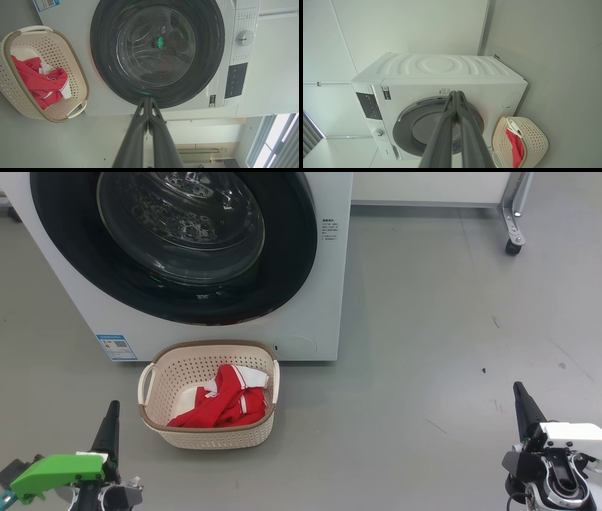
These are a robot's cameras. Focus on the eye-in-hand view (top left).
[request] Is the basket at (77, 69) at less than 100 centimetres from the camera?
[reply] yes
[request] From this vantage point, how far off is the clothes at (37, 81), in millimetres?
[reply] 324 millimetres
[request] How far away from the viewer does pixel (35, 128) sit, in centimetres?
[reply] 39.1 centimetres
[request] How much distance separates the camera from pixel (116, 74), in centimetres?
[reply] 45.8 centimetres
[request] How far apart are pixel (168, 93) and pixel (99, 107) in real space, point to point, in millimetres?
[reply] 364 millimetres
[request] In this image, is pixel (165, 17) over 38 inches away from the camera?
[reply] no
